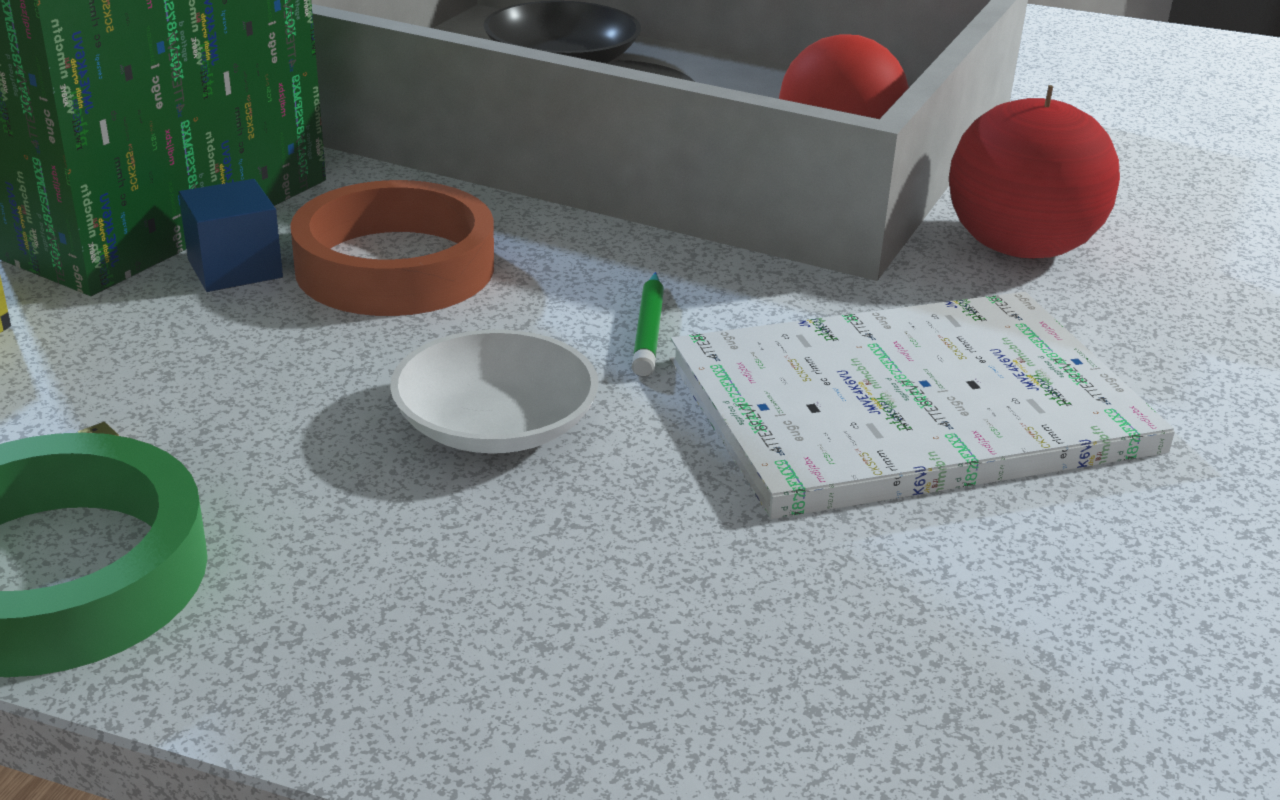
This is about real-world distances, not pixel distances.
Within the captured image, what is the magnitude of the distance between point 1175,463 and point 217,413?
38.2 centimetres

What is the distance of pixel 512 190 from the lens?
0.789 meters

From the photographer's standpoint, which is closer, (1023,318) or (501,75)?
(1023,318)

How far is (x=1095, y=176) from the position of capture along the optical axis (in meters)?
0.703

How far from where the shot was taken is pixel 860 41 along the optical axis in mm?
794

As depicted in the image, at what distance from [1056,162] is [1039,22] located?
1.315ft

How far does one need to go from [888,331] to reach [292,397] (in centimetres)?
25.5

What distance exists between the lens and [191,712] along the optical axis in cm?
46.5

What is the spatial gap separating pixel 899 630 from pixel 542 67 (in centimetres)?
36.4

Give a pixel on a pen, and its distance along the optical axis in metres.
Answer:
[648, 327], 0.656 metres

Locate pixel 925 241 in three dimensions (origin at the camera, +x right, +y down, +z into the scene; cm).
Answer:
(14.3, -8.0, 75.9)

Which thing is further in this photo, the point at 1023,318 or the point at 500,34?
the point at 500,34

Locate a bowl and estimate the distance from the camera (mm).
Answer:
(494, 389), 620 mm

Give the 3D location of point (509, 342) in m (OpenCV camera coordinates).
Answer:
(-0.054, -0.024, 0.629)

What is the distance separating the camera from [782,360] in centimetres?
63.4

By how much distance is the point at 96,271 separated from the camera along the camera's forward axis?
678 millimetres

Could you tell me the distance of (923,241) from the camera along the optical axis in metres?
0.759

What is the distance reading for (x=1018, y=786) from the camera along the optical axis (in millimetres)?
451
